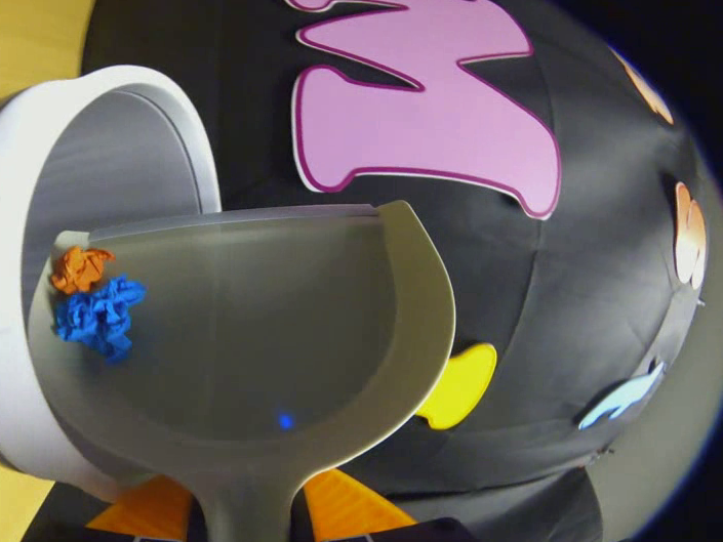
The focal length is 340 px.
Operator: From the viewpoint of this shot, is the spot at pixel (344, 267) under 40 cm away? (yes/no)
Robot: Yes
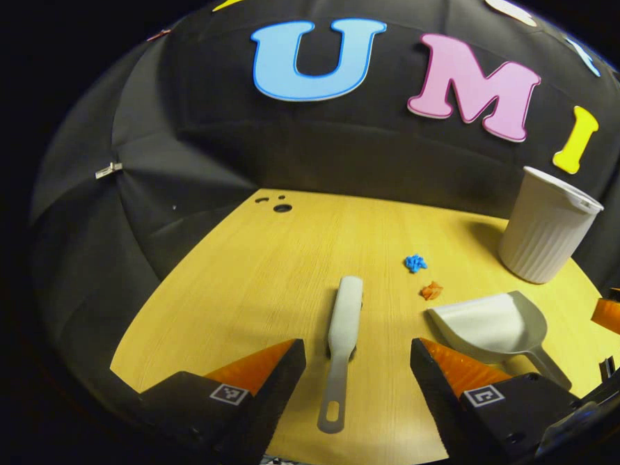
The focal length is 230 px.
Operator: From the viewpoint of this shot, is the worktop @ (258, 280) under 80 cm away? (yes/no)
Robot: Yes
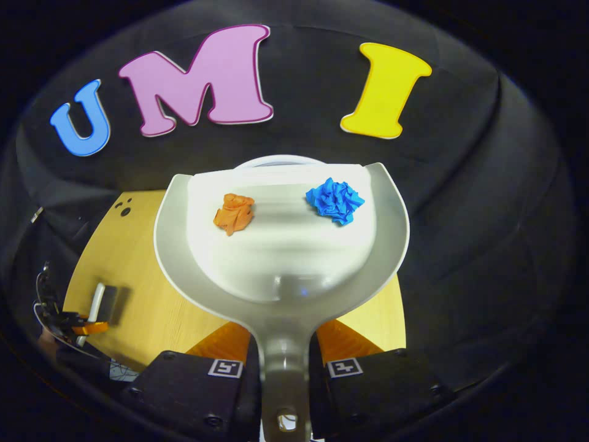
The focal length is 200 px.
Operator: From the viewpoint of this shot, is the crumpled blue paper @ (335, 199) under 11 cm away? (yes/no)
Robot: No
